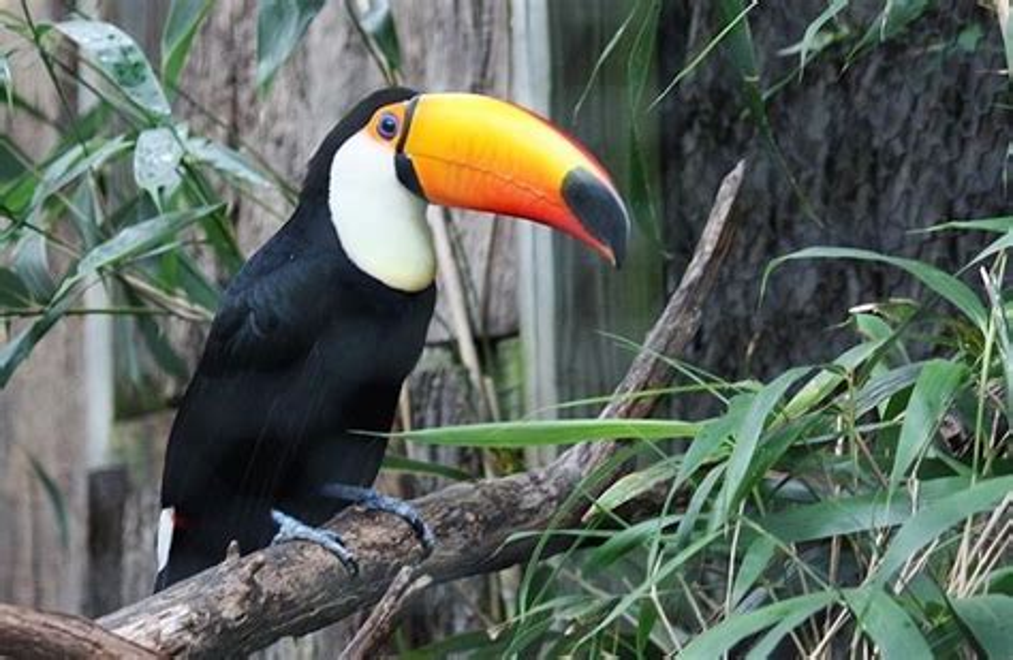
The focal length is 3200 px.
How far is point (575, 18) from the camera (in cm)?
253.6
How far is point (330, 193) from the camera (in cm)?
245.9
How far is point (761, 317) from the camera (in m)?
2.506
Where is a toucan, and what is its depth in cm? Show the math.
Position in the image: (353, 319)
Edges: (157, 588), (511, 105)
Size in the image = √((511 − 157)² + (588 − 105)²) = 599 px
Real size ≈ 45.0 cm
Depth = focal length × real size ÷ size in the image = 3200 × 45.0 ÷ 599 = 240.4 cm
